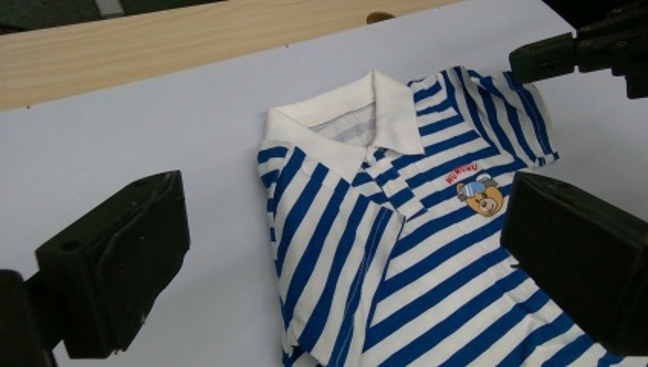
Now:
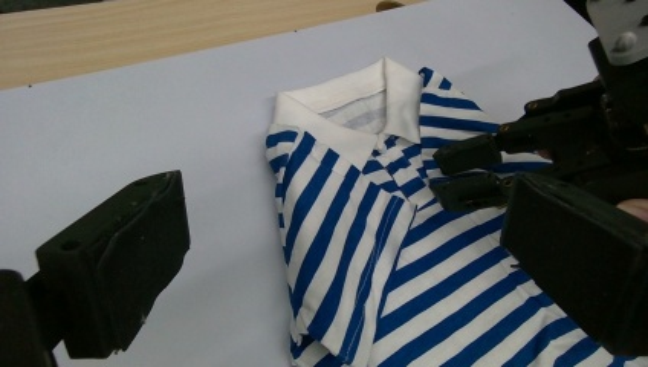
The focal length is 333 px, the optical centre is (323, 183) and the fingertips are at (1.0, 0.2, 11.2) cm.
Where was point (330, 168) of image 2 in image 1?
[320, 182]
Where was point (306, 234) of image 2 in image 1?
[296, 248]
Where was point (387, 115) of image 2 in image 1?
[376, 127]
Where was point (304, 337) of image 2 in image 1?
[295, 348]
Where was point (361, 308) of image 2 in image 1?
[350, 318]
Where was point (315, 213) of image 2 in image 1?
[305, 226]
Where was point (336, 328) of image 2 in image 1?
[326, 339]
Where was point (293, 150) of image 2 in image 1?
[283, 165]
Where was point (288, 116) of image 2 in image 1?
[278, 132]
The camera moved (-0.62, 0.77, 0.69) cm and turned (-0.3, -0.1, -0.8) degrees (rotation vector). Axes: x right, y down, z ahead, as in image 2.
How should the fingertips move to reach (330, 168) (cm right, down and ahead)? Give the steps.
In image 1: (320, 182)
Lens distortion: small
With the camera's turn undone = (320, 182) rotated by (0.3, 0.1, 0.8) degrees = (321, 180)
Parallax in y = 180 - 168 = 12 px
Pixels from centre = 180 - 183 = -3 px
Depth = (focal length * move down - pixels from centre * move ahead) / parallax = (333 * 0.77 - (-3) * 0.69) / 12 = (256.41 - (-2.07)) / 12 = 258.48 / 12 = 21.5 cm
Right of the camera = (x - centre x) * depth / focal length = (330 - 323) * 21.5 / 333 = 0.5 cm
Down from the camera = (y - centre y) * depth / focal length = (168 - 183) * 21.5 / 333 = -1.0 cm
From the fingertips = (right, down, depth) - fingertips = (0.5, -1.0, 21.5) - (1.0, 0.2, 11.2) = (-0.5, -1.2, 10.3) cm
If I closed now, would that point be between the fingertips? no
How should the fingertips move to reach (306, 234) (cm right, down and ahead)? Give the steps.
In image 1: (296, 248)
Lens distortion: small
With the camera's turn undone = (296, 248) rotated by (0.3, 0.1, 0.8) degrees = (296, 246)
Parallax in y = 246 - 234 = 12 px
Pixels from centre = 246 - 183 = 63 px
Depth = (focal length * move down - pixels from centre * move ahead) / parallax = (333 * 0.77 - 63 * 0.69) / 12 = (256.41 - 43.47) / 12 = 212.94 / 12 = 17.7 cm
Right of the camera = (x - centre x) * depth / focal length = (306 - 323) * 17.7 / 333 = -0.9 cm
Down from the camera = (y - centre y) * depth / focal length = (234 - 183) * 17.7 / 333 = 2.7 cm
From the fingertips = (right, down, depth) - fingertips = (-0.9, 2.7, 17.7) - (1.0, 0.2, 11.2) = (-1.9, 2.5, 6.5) cm
If I closed now, would that point be between the fingertips? no
